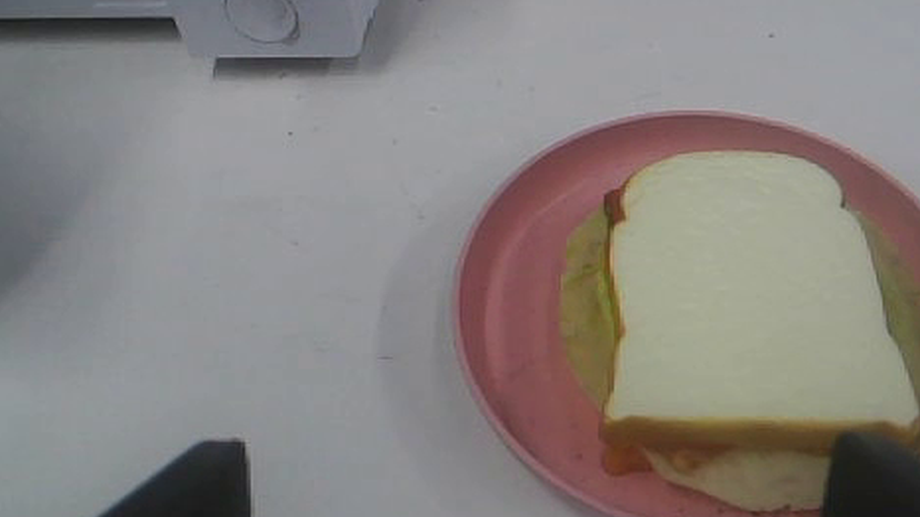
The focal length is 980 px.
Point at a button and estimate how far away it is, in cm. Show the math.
Position in the image: (261, 12)
Opposite edges: (228, 13), (297, 13)
Size in the image = 297 - 228 = 69 px
True size ~ 3.5 cm
Distance from the camera = focal length * true size / size in the image = 980 * 3.5 / 69 = 49.7 cm
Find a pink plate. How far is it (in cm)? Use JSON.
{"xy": [528, 393], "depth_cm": 40.2}
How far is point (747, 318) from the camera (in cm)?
36.3
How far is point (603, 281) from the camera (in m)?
0.40
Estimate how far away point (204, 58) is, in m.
0.55
